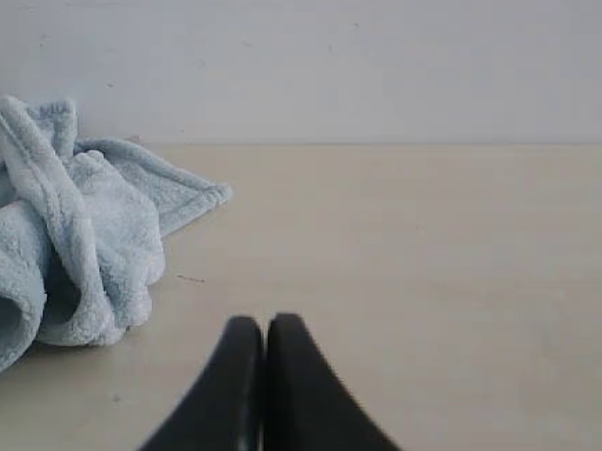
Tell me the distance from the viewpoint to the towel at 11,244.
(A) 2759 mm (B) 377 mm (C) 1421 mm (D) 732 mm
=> (B)
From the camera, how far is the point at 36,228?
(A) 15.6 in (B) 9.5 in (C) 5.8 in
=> (A)
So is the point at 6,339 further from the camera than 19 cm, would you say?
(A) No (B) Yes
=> (B)
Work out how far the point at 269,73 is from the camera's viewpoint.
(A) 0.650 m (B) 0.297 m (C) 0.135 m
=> (A)
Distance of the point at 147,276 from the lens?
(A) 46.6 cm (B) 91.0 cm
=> (A)
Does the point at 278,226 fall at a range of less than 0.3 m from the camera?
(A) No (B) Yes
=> (A)
